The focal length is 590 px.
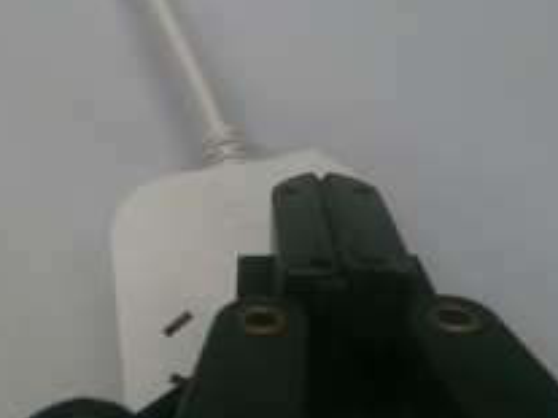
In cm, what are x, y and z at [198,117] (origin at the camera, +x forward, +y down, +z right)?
(18.9, -3.0, -2.6)

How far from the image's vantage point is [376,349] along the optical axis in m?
0.078

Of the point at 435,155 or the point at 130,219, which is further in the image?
the point at 435,155

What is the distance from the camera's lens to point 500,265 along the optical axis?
0.179m

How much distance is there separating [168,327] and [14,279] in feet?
0.199

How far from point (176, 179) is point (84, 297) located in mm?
48

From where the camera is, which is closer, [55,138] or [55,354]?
[55,354]

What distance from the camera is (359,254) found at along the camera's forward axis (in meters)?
0.079

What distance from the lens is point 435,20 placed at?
20.9cm

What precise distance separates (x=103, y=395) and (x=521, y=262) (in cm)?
12.7

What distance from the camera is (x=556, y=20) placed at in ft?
0.701

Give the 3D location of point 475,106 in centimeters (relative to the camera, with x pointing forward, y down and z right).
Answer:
(19.8, -3.5, 6.6)

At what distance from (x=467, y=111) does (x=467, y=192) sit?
2.9 cm

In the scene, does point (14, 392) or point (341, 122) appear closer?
point (14, 392)

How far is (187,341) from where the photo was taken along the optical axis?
0.134 m

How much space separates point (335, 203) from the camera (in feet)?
0.311

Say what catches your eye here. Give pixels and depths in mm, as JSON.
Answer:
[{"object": "strip", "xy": [157, 268], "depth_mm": 139}]

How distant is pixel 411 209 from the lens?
0.183 metres
